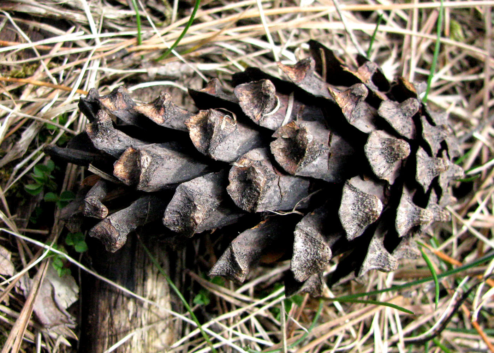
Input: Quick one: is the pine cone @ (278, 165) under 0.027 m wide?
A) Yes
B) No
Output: B
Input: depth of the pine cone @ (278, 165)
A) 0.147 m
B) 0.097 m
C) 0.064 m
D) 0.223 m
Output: B
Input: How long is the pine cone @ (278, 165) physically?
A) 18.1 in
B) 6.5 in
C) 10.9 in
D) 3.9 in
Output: D
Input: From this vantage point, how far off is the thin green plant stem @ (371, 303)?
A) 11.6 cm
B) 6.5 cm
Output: A
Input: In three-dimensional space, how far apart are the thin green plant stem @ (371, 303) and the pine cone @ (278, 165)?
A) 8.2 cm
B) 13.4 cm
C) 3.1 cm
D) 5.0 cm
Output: D
